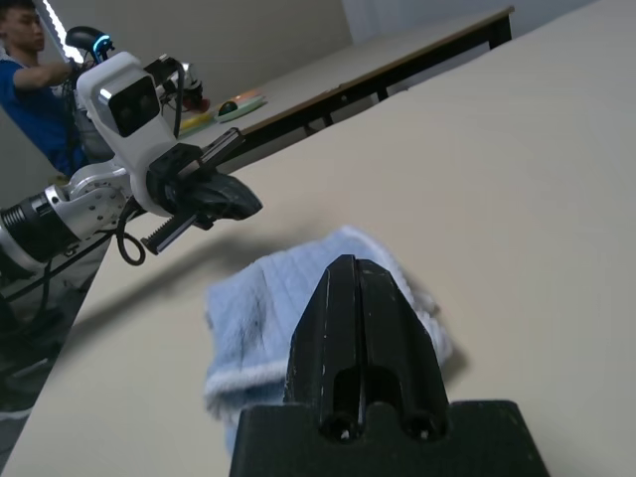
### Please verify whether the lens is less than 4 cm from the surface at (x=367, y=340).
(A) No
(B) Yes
(A) No

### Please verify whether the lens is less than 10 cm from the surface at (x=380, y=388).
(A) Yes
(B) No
(A) Yes

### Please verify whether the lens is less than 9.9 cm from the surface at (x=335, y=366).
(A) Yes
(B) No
(A) Yes

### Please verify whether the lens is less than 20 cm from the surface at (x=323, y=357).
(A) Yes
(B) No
(A) Yes

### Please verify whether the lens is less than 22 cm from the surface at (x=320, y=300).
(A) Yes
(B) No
(A) Yes

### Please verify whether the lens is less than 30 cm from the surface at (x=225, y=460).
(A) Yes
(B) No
(A) Yes

